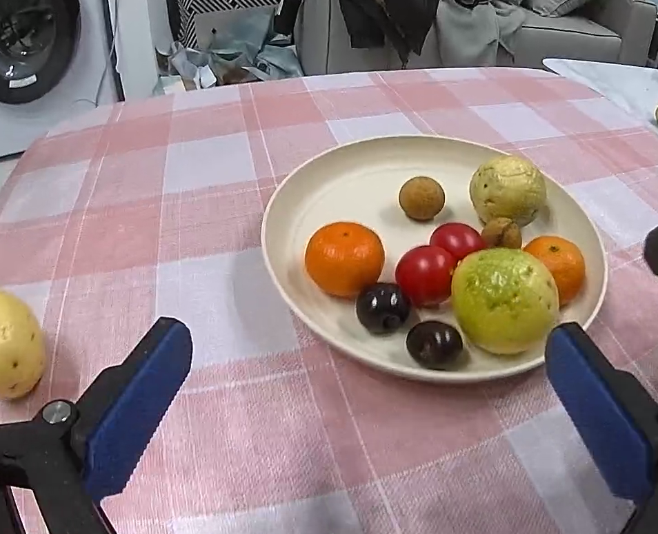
- From where the camera stands, is the point at (526,464) or the point at (556,3) closer?
a: the point at (526,464)
b: the point at (556,3)
- a
- When you look at this photo, can you tell me which of the two, the point at (237,498) or the point at (434,295), is positioned farther away from the camera that took it?
a: the point at (434,295)
b: the point at (237,498)
- a
- What's the z-distance of the point at (486,338) from the camera?
a: 12 cm
b: 17 cm
- b
- Give the depth of the point at (82,304) relative to the camera.
a: 71 cm
b: 22 cm
c: 129 cm
d: 39 cm
- b
- What's the range from the camera to the point at (632,410)?
a: 7 cm
b: 13 cm
- a
- I'd like to know the distance between the point at (82,304) and the point at (434,295).
a: 10 cm
b: 19 cm
c: 5 cm
d: 3 cm
- b
- How distant is the point at (237,498) from the point at (526,464)?
a: 5 cm
b: 12 cm
c: 8 cm
d: 3 cm
- b
